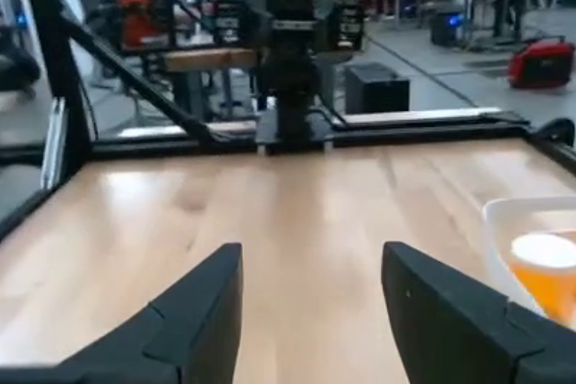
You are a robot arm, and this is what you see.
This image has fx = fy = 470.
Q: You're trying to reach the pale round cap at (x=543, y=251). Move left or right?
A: right
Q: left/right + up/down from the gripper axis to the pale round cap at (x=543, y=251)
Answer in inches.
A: 7 right, 4 down
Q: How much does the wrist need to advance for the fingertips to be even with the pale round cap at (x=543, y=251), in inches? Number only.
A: 8
